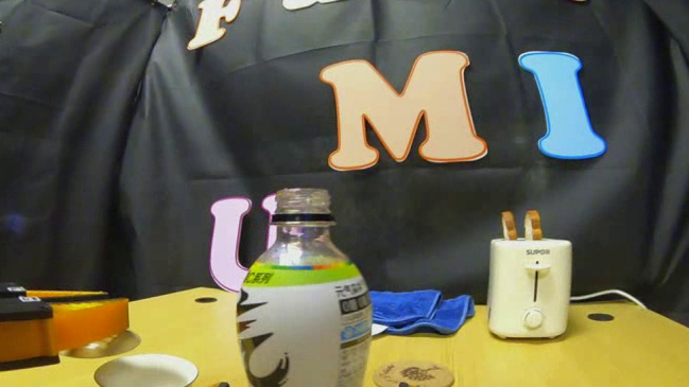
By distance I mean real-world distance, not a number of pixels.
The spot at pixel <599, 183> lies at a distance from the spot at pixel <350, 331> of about 0.673 m.
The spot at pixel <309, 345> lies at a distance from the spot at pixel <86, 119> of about 1.226 m.
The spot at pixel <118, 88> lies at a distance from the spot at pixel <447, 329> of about 1.267 m.
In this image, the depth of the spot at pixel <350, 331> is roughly 0.121 m.
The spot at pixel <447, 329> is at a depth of 0.453 m.
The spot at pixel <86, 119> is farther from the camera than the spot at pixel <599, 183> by 0.350 m.
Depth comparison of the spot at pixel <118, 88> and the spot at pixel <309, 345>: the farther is the spot at pixel <118, 88>.
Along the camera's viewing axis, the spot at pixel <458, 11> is 0.704 m out.
